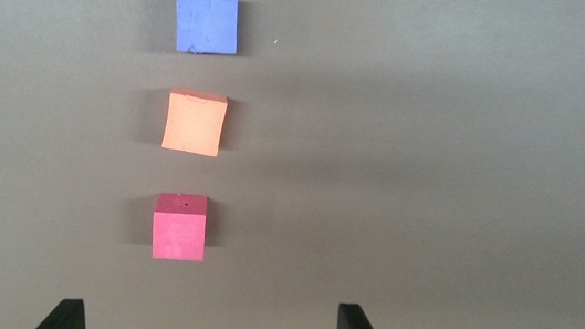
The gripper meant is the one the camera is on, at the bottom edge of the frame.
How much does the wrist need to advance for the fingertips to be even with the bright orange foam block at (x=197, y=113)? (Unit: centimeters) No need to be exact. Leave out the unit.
30
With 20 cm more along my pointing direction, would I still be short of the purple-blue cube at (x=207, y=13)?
yes
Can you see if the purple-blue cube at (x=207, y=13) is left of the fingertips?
yes
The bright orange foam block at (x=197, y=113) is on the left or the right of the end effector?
left
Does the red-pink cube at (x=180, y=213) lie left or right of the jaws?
left
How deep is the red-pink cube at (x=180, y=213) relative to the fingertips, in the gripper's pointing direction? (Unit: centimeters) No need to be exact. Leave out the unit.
33
